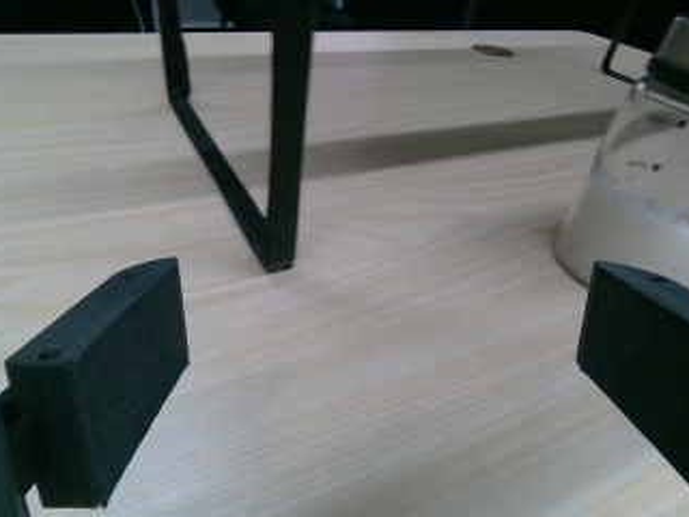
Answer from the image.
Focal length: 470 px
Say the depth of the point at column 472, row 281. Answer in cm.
25.6

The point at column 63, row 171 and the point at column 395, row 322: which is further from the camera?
point at column 63, row 171

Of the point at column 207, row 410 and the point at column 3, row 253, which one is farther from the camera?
point at column 3, row 253

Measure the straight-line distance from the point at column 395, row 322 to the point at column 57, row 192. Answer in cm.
21.6

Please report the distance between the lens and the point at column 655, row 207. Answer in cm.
22.4

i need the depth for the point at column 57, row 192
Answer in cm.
27.9

